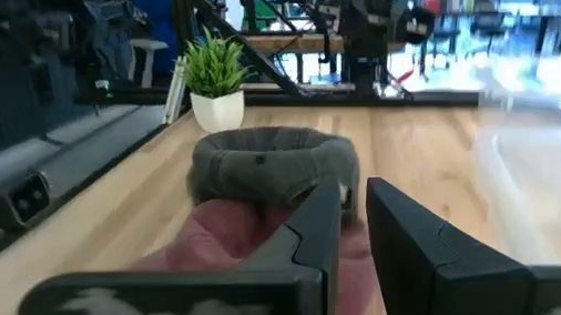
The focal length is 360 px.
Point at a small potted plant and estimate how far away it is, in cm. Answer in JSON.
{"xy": [214, 71], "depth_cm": 57.8}
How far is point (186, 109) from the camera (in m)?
0.734
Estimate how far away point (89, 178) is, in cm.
48.1
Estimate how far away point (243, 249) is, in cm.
30.1
